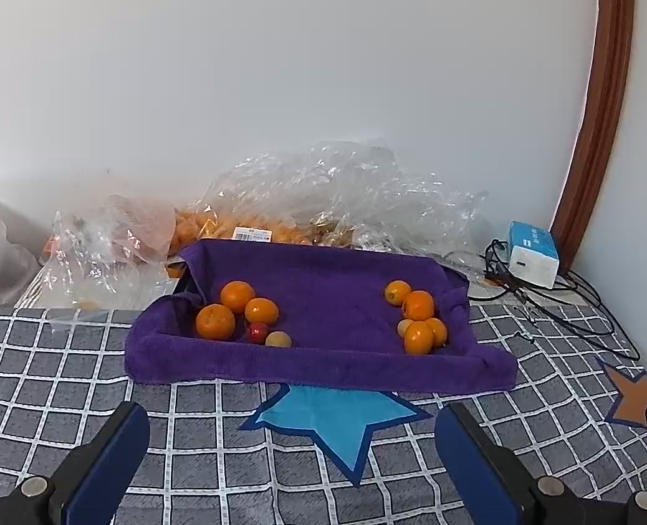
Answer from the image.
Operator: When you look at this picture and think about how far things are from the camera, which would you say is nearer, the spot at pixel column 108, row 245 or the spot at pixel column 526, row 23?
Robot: the spot at pixel column 108, row 245
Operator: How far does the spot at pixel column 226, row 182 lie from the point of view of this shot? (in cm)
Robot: approximately 54.4 centimetres
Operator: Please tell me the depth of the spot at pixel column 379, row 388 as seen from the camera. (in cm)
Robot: approximately 35.4 centimetres
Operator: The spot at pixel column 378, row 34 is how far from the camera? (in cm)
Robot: approximately 51.1 centimetres
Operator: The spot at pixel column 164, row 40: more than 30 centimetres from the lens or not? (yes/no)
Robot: yes
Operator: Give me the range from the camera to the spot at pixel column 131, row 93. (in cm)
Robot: approximately 49.6 centimetres
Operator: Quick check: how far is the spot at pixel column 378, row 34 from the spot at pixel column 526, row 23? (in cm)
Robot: approximately 28.6 centimetres
